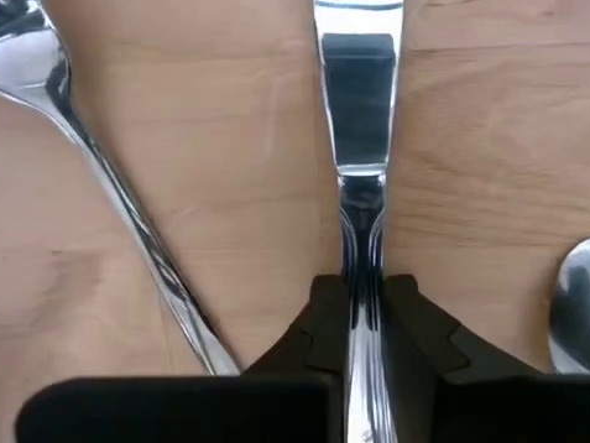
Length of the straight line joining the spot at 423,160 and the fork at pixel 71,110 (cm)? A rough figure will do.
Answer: 8 centimetres
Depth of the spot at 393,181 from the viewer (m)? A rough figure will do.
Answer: 0.09 metres
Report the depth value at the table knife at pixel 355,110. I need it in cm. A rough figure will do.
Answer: 9 centimetres
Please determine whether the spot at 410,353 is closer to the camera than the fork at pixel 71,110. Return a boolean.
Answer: true
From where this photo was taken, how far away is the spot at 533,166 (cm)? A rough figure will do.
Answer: 8 centimetres
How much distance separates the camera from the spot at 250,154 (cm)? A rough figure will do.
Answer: 9 centimetres
